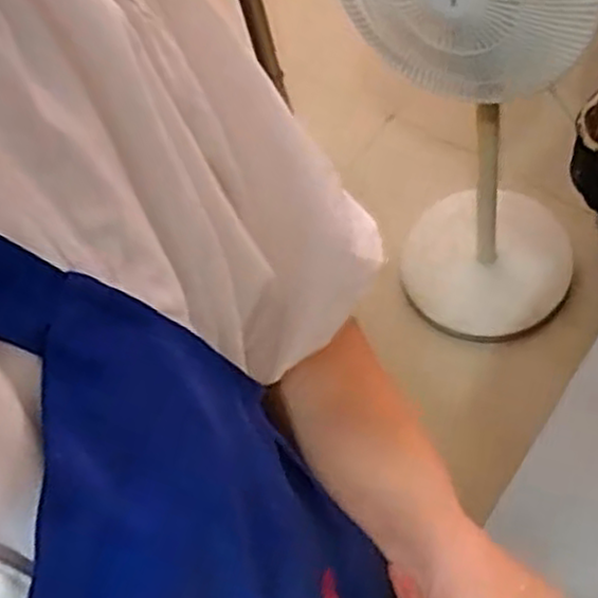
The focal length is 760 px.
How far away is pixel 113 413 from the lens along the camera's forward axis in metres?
0.22

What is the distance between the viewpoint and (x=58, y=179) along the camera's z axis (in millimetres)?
222

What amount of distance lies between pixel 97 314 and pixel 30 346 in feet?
0.07

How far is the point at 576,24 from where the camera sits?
849mm

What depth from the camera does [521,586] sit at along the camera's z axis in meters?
0.39

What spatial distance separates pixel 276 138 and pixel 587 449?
48.3 cm

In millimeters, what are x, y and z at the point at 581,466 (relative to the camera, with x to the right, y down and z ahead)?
(265, 156, 686)

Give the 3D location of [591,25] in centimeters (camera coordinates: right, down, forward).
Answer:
(34.6, -32.5, 84.7)

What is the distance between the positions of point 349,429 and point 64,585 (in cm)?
23.8

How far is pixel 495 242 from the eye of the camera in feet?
5.04

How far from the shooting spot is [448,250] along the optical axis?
1532mm

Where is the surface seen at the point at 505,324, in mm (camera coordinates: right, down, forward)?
(410, 50, 1461)

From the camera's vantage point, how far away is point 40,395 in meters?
0.21

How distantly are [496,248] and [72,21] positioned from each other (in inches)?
54.39

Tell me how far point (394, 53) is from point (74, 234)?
0.88 metres

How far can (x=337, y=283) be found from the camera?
382 mm

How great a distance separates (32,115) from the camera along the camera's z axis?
0.22 meters

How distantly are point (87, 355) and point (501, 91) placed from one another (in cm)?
85.4
